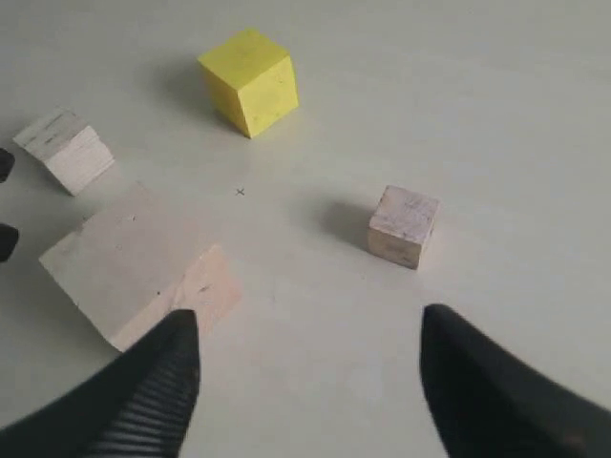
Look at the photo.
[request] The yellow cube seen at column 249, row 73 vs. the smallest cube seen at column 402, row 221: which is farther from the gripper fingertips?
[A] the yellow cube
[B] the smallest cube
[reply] A
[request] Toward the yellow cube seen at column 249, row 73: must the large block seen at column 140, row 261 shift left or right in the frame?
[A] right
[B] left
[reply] A
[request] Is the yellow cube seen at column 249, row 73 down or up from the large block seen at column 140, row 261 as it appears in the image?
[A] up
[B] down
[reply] A
